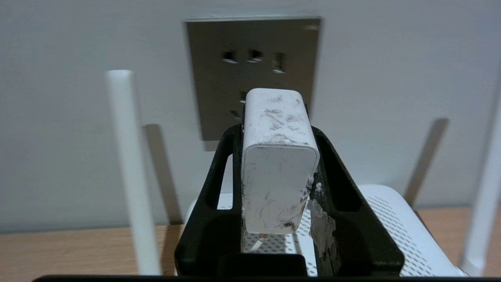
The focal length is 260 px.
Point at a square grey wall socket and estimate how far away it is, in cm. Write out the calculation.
Location: (251, 53)
Edges: (194, 80), (313, 77)
Apparent span = √((313 − 194)² + (80 − 77)²) = 119 px
Actual span ≈ 8.5 cm
Distance from the camera = focal length × actual span ÷ apparent span = 260 × 8.5 ÷ 119 = 18.6 cm
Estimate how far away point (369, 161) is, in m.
0.234
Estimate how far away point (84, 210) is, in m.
0.242
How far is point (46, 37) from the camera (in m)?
0.164
